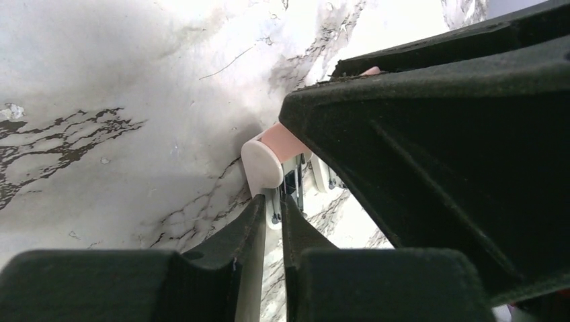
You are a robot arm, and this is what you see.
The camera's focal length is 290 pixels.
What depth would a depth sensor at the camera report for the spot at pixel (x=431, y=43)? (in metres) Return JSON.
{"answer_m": 0.089}
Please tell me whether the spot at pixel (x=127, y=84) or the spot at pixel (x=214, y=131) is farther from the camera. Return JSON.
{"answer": "spot at pixel (x=214, y=131)"}
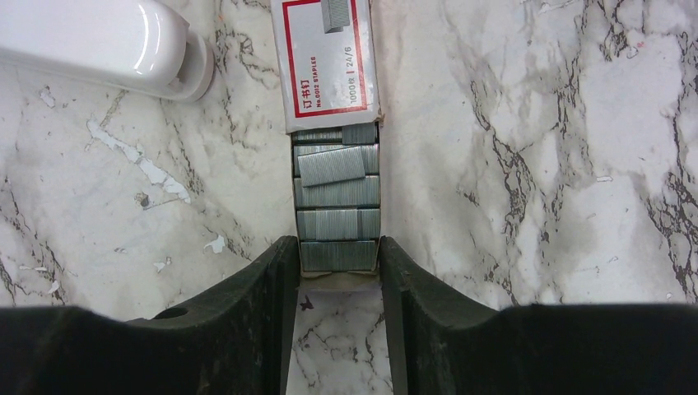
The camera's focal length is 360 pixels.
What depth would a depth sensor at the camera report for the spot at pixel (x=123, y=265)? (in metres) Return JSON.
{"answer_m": 0.156}
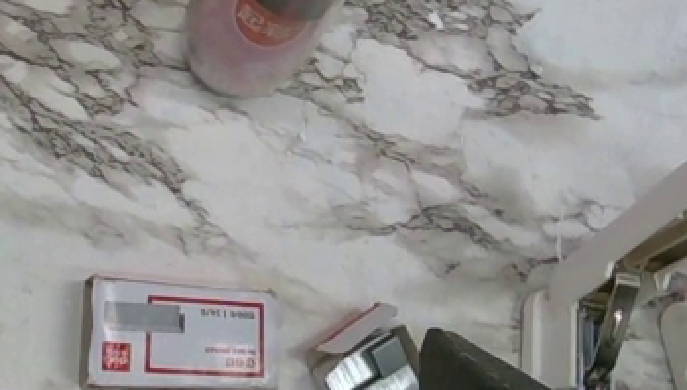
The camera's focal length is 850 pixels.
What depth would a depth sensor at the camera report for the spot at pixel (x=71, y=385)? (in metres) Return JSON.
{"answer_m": 0.286}
